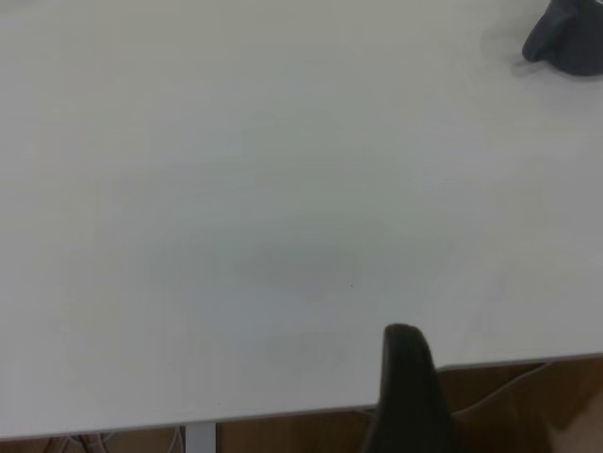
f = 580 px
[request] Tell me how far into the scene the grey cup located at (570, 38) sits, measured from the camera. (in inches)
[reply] Estimated at 21.6 in.
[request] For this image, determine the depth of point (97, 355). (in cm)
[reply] I'd estimate 48.1 cm.
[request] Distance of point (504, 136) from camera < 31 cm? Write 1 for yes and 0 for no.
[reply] 0
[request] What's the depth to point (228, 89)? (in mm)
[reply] 588 mm from the camera.
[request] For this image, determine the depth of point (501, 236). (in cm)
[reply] Roughly 51.7 cm.
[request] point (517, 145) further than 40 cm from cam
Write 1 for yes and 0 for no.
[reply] 1
